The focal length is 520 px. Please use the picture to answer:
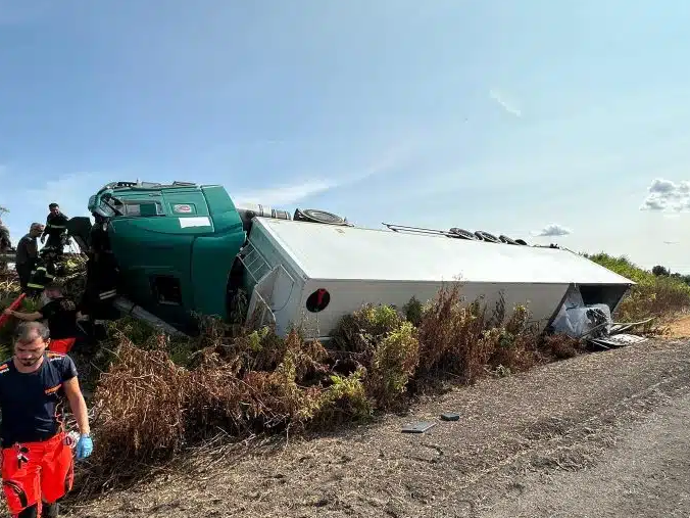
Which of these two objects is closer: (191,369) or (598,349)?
(191,369)

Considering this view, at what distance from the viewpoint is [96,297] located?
693cm

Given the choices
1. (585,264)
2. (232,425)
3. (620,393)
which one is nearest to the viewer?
(232,425)

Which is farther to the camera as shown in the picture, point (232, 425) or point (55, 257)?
point (55, 257)

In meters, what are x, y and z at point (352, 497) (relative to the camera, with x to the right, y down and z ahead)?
(0.06, 1.77, 3.82)

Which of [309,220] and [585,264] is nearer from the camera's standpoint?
[309,220]

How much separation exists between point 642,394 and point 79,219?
789cm

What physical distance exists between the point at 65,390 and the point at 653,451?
494cm

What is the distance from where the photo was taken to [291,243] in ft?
22.8

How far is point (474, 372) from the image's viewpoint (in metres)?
7.83

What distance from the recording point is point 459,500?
12.2 feet

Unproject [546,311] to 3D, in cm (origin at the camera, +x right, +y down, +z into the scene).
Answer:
(424, 111, 1081)

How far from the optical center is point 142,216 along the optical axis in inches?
268

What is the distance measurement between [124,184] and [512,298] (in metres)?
6.88

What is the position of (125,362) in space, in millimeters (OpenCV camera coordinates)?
(-2074, 983, 4982)

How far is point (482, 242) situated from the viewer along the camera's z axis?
35.8ft

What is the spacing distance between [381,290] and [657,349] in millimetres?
6662

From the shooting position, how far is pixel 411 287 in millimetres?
7707

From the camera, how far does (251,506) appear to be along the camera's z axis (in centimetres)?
374

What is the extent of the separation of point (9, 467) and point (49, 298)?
383 cm

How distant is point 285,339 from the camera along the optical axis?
248 inches

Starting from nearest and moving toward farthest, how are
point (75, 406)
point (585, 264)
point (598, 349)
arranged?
1. point (75, 406)
2. point (598, 349)
3. point (585, 264)

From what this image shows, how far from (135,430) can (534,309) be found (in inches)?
327
